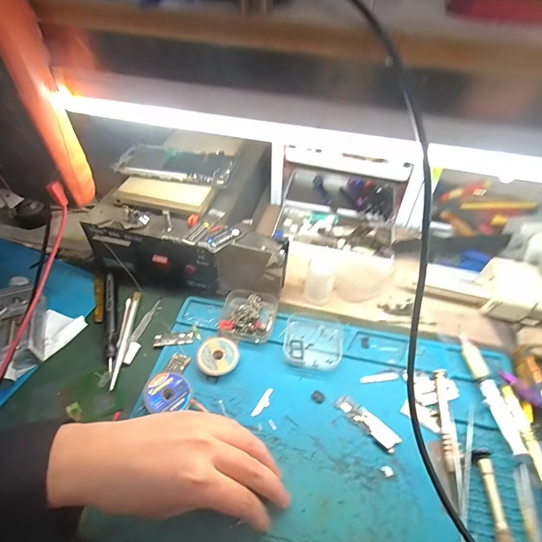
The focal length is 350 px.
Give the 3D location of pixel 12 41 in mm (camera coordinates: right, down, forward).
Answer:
(-169, -150, 229)

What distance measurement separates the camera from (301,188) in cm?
63.4

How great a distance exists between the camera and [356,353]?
0.393m

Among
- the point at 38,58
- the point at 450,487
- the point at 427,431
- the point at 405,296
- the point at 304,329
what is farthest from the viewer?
the point at 405,296

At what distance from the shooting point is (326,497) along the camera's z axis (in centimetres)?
30.0

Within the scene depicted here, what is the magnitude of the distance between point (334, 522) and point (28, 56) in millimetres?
426

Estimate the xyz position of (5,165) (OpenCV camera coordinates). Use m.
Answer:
(-0.238, -0.095, 0.314)

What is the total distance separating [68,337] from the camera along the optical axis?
0.401 m

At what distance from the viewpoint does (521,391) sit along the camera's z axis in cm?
35.8

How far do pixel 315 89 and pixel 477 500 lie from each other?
0.360m

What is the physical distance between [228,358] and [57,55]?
1.009 feet

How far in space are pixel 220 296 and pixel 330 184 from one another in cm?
30.3

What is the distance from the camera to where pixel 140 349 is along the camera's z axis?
393mm

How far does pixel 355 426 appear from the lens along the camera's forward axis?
340 millimetres

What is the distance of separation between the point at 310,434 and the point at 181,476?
0.141 m

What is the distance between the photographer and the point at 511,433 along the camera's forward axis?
328mm

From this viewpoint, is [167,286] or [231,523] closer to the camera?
[231,523]

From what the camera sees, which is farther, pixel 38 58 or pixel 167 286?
pixel 167 286

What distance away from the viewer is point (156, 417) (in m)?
0.280

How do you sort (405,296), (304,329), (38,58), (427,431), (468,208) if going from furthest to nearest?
(468,208) > (405,296) > (304,329) > (427,431) > (38,58)

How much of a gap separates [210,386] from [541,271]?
41.2 cm

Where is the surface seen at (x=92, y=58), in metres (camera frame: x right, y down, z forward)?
(-0.147, -0.175, 0.287)
